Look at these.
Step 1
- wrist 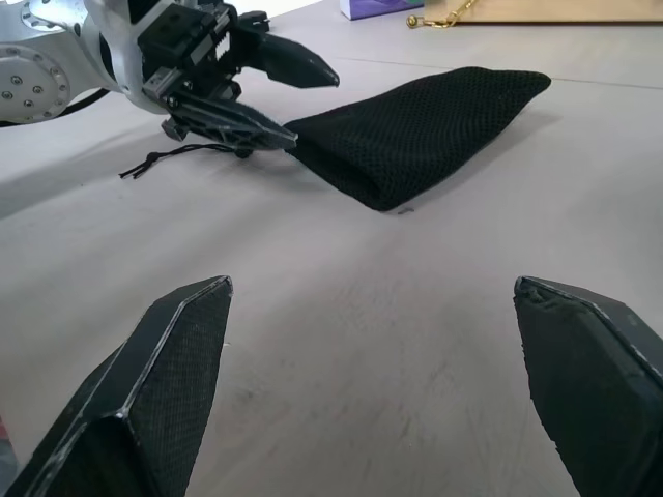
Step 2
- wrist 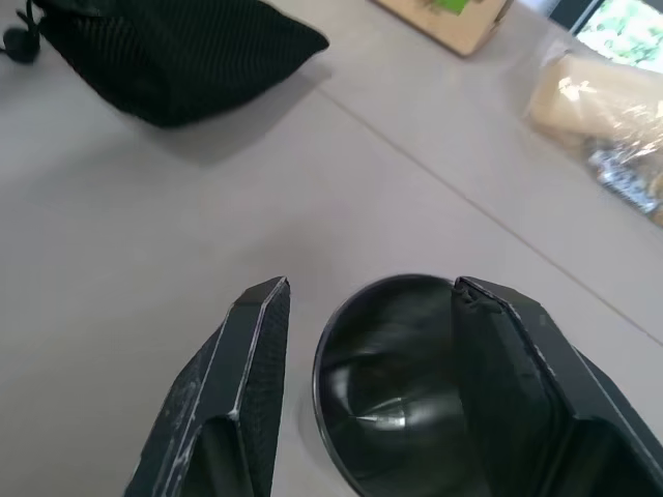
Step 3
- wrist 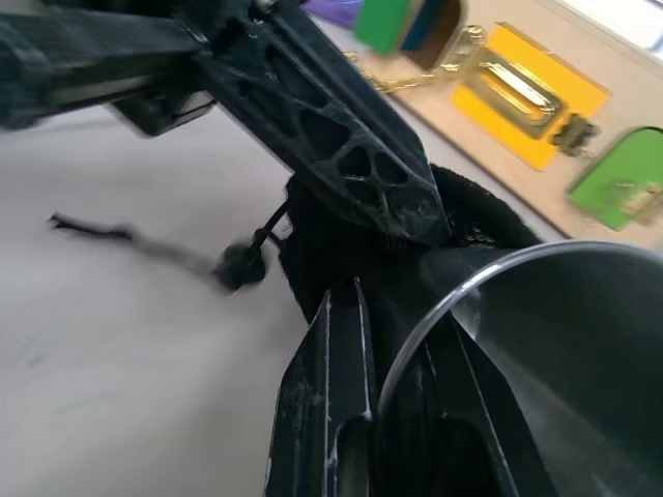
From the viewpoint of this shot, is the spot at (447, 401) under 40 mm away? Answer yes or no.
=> No
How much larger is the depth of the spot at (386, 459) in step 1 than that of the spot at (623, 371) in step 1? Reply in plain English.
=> by 48 mm
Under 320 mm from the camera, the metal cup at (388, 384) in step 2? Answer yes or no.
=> Yes
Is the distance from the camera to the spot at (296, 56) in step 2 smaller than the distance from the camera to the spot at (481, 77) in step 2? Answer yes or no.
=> Yes
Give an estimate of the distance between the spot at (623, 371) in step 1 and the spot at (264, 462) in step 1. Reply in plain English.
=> Straight line: 92 mm.
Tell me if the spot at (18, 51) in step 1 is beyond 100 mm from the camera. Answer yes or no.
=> Yes
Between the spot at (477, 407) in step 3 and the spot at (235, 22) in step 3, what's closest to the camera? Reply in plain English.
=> The spot at (477, 407) in step 3 sits closer.
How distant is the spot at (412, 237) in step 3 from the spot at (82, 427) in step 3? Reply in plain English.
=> Looks like 113 mm.
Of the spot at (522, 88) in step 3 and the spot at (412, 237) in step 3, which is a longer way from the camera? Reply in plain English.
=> the spot at (522, 88) in step 3
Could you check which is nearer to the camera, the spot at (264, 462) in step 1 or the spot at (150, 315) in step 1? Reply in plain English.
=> That's the spot at (150, 315) in step 1.
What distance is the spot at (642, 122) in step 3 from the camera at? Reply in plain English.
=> About 286 mm.
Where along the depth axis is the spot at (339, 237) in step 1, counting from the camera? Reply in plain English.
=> 190 mm or so.
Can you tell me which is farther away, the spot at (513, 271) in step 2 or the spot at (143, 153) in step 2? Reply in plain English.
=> the spot at (513, 271) in step 2
